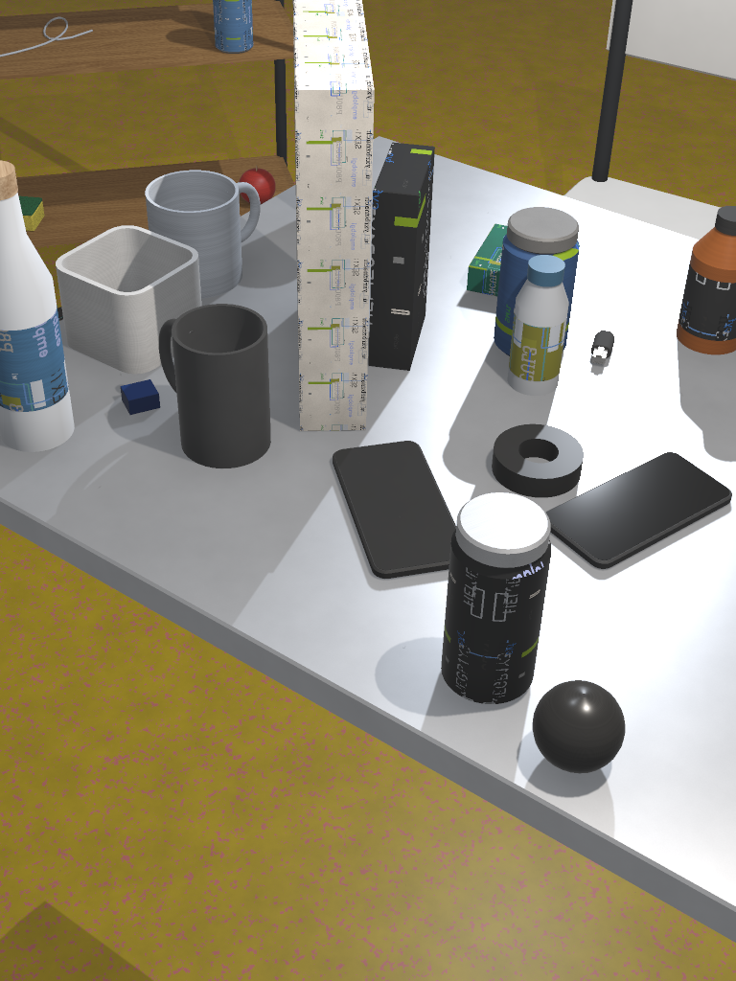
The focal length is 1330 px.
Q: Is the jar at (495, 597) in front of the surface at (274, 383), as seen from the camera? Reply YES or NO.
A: YES
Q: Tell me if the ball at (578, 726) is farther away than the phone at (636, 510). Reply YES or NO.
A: NO
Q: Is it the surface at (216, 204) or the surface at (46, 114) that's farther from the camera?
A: the surface at (46, 114)
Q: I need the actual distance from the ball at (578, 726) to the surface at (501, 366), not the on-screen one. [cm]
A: 46.0 cm
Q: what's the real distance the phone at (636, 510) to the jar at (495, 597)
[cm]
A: 25.3 cm
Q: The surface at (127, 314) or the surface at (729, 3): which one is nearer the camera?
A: the surface at (127, 314)
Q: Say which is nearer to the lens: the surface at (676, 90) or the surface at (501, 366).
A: the surface at (501, 366)
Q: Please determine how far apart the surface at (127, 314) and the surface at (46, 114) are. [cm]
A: 271.0 cm
